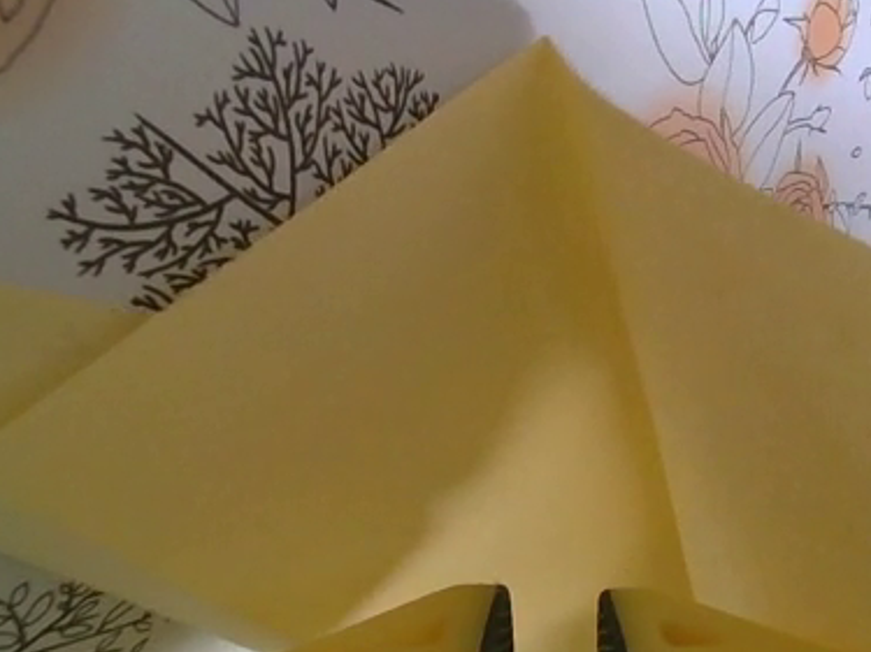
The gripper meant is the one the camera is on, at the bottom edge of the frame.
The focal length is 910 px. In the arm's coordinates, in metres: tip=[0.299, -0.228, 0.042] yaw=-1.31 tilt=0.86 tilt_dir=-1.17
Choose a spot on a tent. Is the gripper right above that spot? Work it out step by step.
Tent: pixel (486, 365)
Going straight down, the gripper lands at: (404, 539)
Offset right in the picture ≈ 0.015 m
Offset up in the picture ≈ 0.018 m
Picture right, in the arm's axes = (cos(yaw), sin(yaw)) = (cos(-1.31), sin(-1.31)) = (0.258, -0.966)
Picture up, in the arm's axes = (-sin(yaw), cos(yaw)) = (0.966, 0.258)
Move = offset right × picture right + offset up × picture up = 0.015 × (0.258, -0.966) + 0.018 × (0.966, 0.258) = (0.021, -0.010) m
New position = tip + move = (0.299, -0.228) + (0.021, -0.010) = (0.320, -0.238) m
Length of the move = √(0.021² + (-0.010)²) = 0.023 m
Lined up (within 0.02 m)? 0.023 ≥ 0.02, so no
